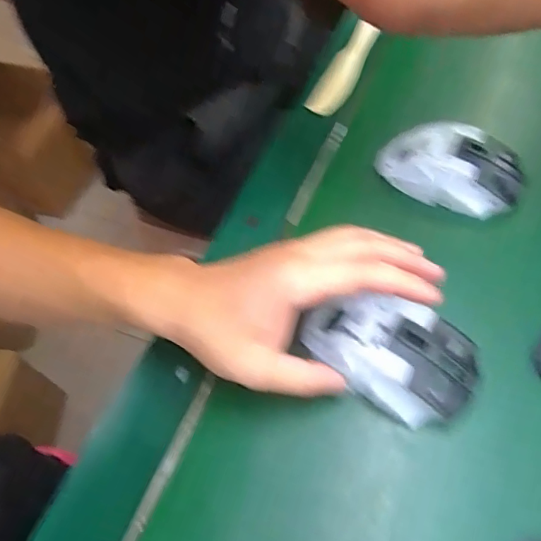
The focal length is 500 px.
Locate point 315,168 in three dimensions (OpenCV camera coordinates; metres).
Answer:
(0.040, -0.087, 0.430)

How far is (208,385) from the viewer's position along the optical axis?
0.326m

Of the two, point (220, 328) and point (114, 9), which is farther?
point (114, 9)

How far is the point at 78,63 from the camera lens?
0.595m

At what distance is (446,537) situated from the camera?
0.840 feet

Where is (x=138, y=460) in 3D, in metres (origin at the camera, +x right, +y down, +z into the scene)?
(-0.080, 0.117, 0.308)

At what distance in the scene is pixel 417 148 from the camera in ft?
1.293

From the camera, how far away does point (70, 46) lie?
0.581m

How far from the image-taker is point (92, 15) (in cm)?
54.8

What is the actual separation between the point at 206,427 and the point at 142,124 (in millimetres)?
430

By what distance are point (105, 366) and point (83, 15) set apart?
0.843 meters

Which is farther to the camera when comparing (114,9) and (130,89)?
(130,89)

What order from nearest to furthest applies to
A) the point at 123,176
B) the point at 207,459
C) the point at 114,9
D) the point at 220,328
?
the point at 220,328
the point at 207,459
the point at 114,9
the point at 123,176

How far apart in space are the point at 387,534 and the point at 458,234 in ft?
1.015

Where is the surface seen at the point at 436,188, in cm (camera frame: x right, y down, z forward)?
(13.2, -6.4, 38.7)

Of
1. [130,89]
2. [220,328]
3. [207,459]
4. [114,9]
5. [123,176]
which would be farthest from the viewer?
[123,176]

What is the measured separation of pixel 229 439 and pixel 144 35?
43.6 cm

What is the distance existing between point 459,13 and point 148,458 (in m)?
0.323

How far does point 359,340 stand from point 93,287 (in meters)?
0.161

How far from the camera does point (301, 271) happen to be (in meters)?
0.264

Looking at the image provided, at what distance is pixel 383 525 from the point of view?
26.7 cm

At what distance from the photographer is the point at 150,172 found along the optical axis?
0.676 metres

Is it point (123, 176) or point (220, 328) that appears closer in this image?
point (220, 328)
